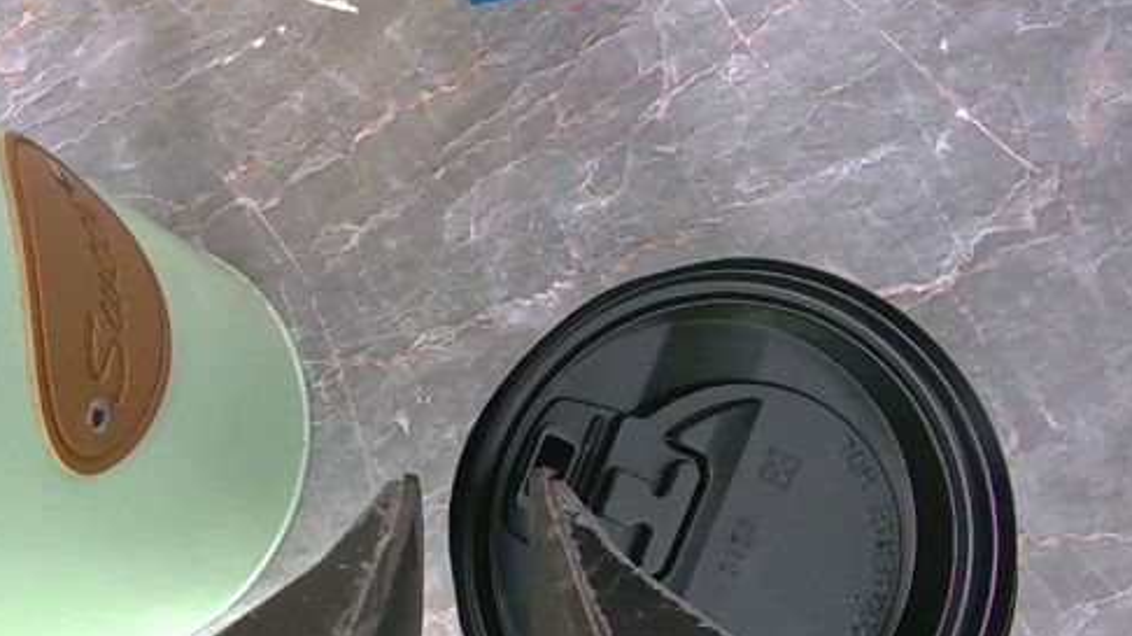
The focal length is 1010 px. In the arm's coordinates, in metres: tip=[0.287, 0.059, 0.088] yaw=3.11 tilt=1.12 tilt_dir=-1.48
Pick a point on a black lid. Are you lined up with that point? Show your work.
Black lid: at (760, 425)
Spot straight below the gripper: (514, 518)
Gap right in the picture ≈ 0.043 m
Gap up in the picture ≈ 0.015 m
Picture right, in the arm's axes = (cos(yaw), sin(yaw)) = (cos(3.11), sin(3.11)) = (-1.000, 0.032)
Picture up, in the arm's axes = (-sin(yaw), cos(yaw)) = (-0.032, -1.000)
Move = gap right * picture right + gap up * picture up = 0.043 * (-1.000, 0.032) + 0.015 * (-0.032, -1.000) = (-0.043, -0.014) m
Target = tip + move = (0.287, 0.059) + (-0.043, -0.014) = (0.244, 0.045) m
Length of the move = sqrt((-0.043)^2 + (-0.014)^2) = 0.045 m
Lined up (within 0.02 m)? 0.045 >= 0.02, so no
